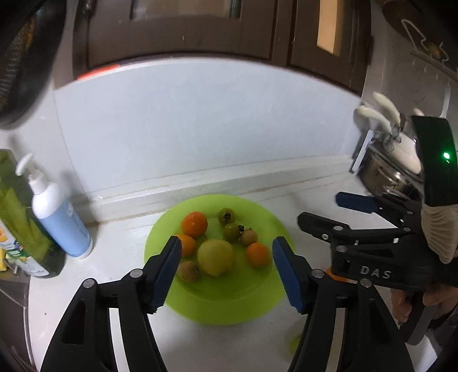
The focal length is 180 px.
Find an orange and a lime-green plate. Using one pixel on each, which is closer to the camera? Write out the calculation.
Orange: pixel (195, 224), depth ≈ 24.8 cm
Lime-green plate: pixel (177, 298), depth ≈ 18.4 cm
Depths: 18.4 < 24.8
Closer: lime-green plate
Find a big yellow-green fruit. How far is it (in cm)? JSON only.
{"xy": [216, 257], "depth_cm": 20.1}
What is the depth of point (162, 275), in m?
0.08
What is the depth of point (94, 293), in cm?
5.4
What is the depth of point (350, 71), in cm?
32.8
